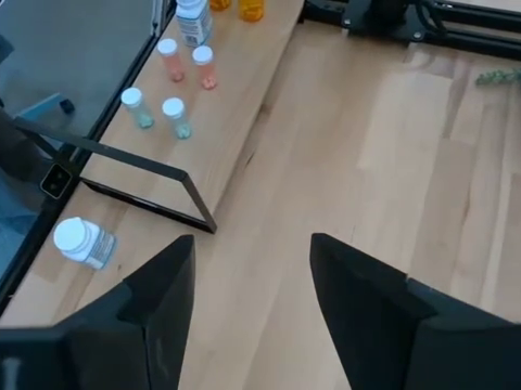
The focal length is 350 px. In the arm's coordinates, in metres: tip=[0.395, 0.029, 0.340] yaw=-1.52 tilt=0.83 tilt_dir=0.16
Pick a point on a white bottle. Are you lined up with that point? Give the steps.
White bottle: at (86, 244)
Going straight down, the gripper lands at: (267, 334)
Offset right in the picture ≈ -0.210 m
Offset up in the picture ≈ 0.096 m
Picture right, in the arm's axes = (cos(yaw), sin(yaw)) = (cos(-1.52), sin(-1.52)) = (0.051, -0.999)
Picture up, in the arm's axes = (-sin(yaw), cos(yaw)) = (0.999, 0.051)
Move = offset right × picture right + offset up × picture up = -0.210 × (0.051, -0.999) + 0.096 × (0.999, 0.051) = (0.085, 0.215) m
New position = tip + move = (0.395, 0.029) + (0.085, 0.215) = (0.480, 0.244) m
Length of the move = √(0.085² + 0.215²) = 0.231 m
Lined up (within 0.02 m)? 0.231 ≥ 0.02, so no
